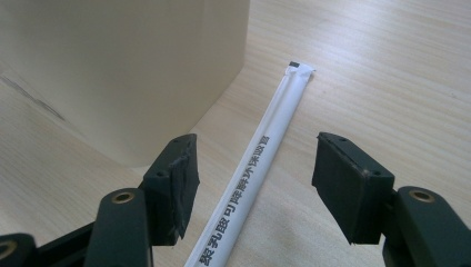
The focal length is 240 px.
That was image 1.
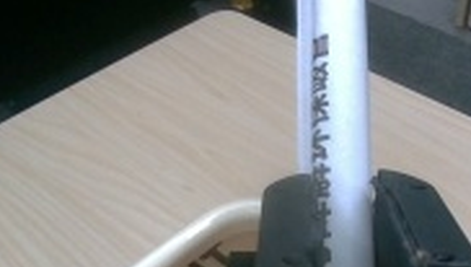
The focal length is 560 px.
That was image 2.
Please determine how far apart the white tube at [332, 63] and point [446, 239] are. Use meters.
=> Approximately 0.051 m.
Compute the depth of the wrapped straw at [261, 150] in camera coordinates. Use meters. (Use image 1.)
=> Approximately 0.159 m.
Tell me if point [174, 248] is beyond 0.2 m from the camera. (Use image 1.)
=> No.
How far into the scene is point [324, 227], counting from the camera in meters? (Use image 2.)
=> Approximately 0.094 m.
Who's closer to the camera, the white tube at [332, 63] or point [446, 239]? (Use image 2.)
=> Point [446, 239].
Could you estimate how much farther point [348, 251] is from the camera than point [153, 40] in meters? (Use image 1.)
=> Approximately 0.028 m.
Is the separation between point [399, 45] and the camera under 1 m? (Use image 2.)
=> No.
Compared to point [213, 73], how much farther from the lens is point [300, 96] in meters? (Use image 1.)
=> Approximately 0.027 m.
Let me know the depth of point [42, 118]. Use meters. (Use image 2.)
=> Approximately 0.501 m.
